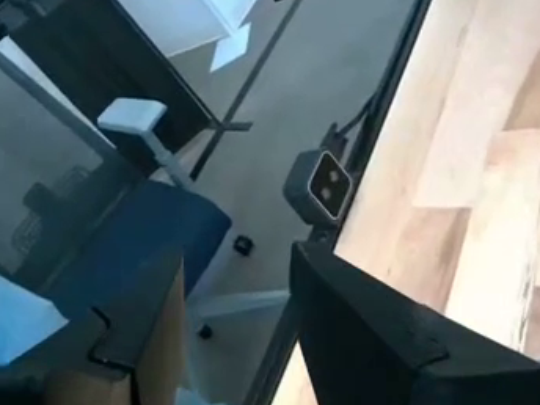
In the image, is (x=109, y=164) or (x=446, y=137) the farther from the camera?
(x=109, y=164)

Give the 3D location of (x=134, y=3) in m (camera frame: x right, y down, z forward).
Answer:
(-0.832, -1.220, 2.983)

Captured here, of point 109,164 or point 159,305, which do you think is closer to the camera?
point 159,305

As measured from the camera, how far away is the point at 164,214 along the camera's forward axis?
134.5 centimetres

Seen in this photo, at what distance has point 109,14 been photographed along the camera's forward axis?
2055 mm

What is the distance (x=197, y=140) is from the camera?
98.92 inches

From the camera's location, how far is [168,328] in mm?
76

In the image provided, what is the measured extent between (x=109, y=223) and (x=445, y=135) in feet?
4.03

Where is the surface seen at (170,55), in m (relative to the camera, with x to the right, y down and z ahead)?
(-0.671, -0.987, 3.324)

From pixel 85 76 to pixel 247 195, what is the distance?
0.90 meters

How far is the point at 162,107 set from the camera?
121.3 centimetres

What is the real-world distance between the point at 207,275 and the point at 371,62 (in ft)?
3.53

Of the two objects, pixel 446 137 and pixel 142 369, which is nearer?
pixel 142 369

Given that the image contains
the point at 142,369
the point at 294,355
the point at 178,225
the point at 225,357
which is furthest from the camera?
the point at 225,357

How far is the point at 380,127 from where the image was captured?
474 mm

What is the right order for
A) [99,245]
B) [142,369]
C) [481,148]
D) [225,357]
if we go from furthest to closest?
[225,357] → [99,245] → [481,148] → [142,369]

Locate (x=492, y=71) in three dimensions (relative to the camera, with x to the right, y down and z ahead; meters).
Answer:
(0.181, -0.109, 0.446)

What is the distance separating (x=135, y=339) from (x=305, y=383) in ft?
1.01

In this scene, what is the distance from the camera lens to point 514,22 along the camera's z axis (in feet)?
1.54

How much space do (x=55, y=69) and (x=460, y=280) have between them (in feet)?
6.90

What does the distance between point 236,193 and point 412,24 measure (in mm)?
1509

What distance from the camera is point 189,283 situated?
120.1cm

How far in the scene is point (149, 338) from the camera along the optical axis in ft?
0.21
